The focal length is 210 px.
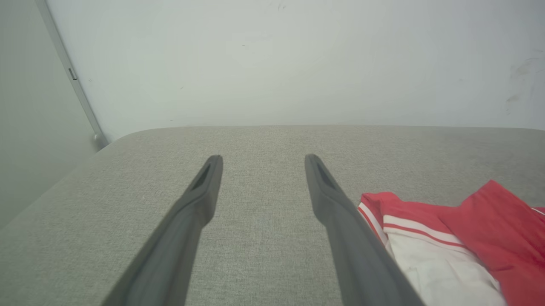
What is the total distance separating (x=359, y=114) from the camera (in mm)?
674

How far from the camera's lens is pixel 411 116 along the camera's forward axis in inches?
26.43

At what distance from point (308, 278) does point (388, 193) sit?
14.5 centimetres

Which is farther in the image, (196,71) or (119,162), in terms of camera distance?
(196,71)

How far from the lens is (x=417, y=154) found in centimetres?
35.3

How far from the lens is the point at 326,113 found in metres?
0.677

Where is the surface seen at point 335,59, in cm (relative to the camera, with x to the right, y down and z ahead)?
(18.1, -24.7, 59.6)

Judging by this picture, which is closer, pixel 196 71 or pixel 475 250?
pixel 475 250

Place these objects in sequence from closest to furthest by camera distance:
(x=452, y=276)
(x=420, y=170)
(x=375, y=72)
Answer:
1. (x=452, y=276)
2. (x=420, y=170)
3. (x=375, y=72)

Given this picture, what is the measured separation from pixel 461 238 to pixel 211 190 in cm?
25.5

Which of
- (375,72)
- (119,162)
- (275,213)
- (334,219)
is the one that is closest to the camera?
(334,219)

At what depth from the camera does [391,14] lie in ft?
1.754

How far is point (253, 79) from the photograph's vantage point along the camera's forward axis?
0.633 m

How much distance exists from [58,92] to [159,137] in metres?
0.443

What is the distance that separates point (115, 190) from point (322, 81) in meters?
0.567

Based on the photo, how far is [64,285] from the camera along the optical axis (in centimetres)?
18.5

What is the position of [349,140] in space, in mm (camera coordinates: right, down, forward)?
(151, -11, 409)

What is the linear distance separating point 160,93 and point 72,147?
330mm

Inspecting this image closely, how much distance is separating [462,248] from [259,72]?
1.902 ft

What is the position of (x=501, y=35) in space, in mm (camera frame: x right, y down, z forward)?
(642, -310, 540)

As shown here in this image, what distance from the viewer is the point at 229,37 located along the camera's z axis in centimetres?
57.9

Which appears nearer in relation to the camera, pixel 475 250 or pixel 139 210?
pixel 475 250

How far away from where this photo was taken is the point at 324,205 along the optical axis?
79 mm
